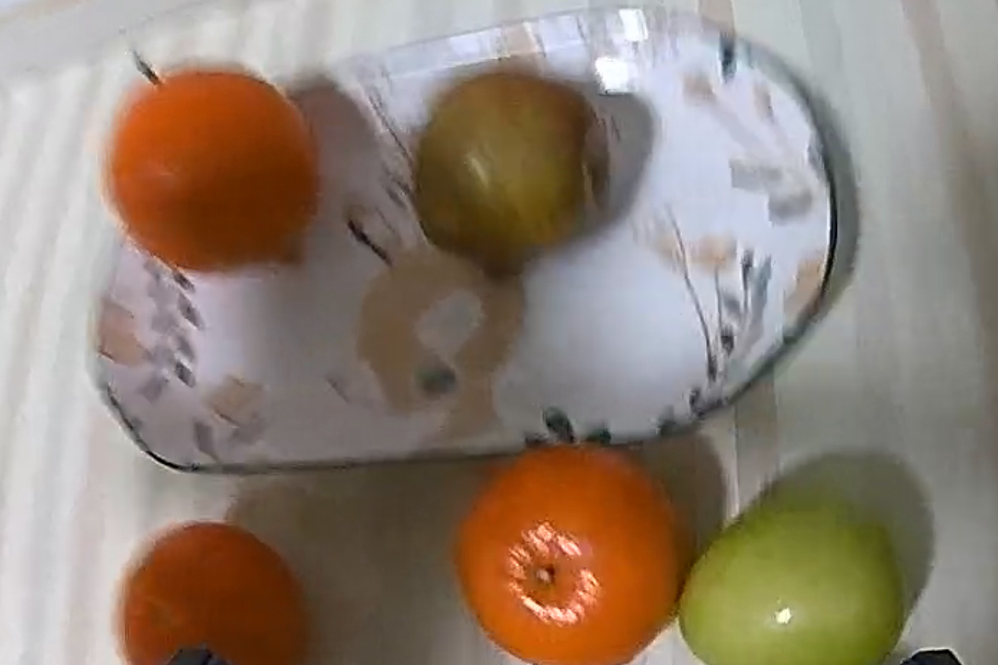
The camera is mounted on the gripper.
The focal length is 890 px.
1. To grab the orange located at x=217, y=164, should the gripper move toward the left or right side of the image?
left
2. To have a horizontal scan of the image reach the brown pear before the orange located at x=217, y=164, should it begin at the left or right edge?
right
